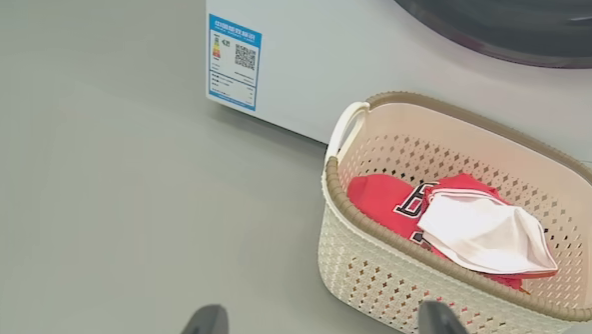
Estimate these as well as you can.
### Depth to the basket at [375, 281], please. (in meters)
0.416 meters

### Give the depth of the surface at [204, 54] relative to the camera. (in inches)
30.0 inches

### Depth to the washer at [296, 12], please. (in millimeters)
537 millimeters

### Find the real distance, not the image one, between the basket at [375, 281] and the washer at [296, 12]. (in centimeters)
28.9 centimeters

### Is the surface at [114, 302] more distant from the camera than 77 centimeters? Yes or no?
no

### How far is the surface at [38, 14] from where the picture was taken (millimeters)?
759 millimeters

